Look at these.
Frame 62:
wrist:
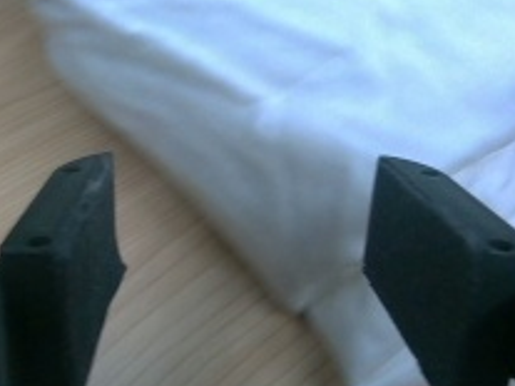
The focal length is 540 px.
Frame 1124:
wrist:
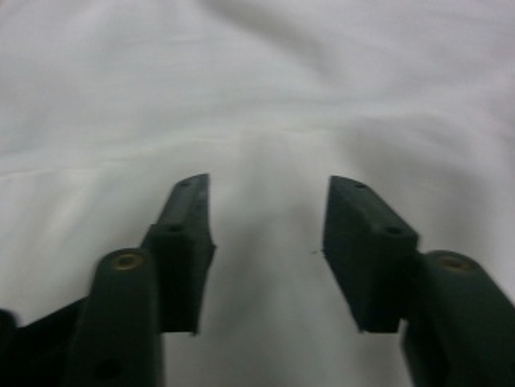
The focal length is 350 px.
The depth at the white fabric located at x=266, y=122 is 18.7 cm.
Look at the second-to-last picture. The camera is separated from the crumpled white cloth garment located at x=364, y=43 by 16.8 cm.
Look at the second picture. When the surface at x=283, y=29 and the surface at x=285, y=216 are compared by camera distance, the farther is the surface at x=283, y=29.
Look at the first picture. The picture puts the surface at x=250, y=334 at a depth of 17.4 cm.
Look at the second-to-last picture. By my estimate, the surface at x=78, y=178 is 9.2 cm from the camera.
